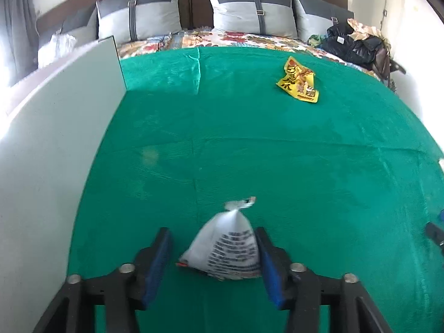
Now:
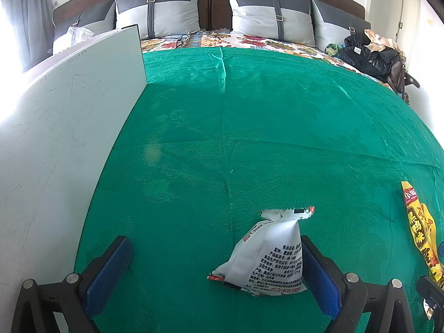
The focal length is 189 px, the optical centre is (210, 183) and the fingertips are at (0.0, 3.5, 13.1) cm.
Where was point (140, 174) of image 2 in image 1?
[120, 177]
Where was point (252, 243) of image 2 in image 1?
[206, 231]
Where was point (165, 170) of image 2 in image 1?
[141, 172]
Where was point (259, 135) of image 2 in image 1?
[226, 133]
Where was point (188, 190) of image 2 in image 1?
[161, 188]
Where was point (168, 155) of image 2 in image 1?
[144, 158]
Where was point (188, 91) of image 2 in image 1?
[163, 95]
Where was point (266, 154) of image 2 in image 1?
[232, 150]
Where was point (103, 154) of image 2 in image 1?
[86, 161]
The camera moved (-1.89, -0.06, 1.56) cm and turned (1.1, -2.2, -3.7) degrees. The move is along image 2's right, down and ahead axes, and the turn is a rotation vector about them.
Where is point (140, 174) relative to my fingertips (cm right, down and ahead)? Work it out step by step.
In image 1: (120, 177)
Lens distortion: too large to triangulate
Estimated depth: about 14.5 cm
Right of the camera: about -5.7 cm
Down from the camera: about -0.7 cm
From the fingertips = (right, down, depth) - fingertips = (-5.7, -0.7, 14.5) - (0.0, 3.5, 13.1) = (-5.7, -4.2, 1.4) cm
Is that point where the fingertips would close? no
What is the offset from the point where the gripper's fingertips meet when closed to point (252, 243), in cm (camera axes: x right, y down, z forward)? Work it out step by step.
In image 1: (206, 231)
Lens distortion: small
With the camera's turn undone = (206, 231) rotated by (-1.1, 2.2, 3.7) degrees = (210, 235)
Parallax in x = 210 - 252 = -42 px
Pixels from centre = 210 - 210 = 0 px
Depth = (focal length * move right - pixels from centre * move ahead) / parallax = (189 * (-1.89) - 0 * 1.56) / (-42) = (-357.21 - 0) / (-42) = -357.21 / (-42) = 8.5 cm
Right of the camera: about 2.0 cm
Down from the camera: about 2.8 cm
From the fingertips = (right, down, depth) - fingertips = (2.0, 2.8, 8.5) - (0.0, 3.5, 13.1) = (2.0, -0.7, -4.6) cm
Is that point where the fingertips would close? no
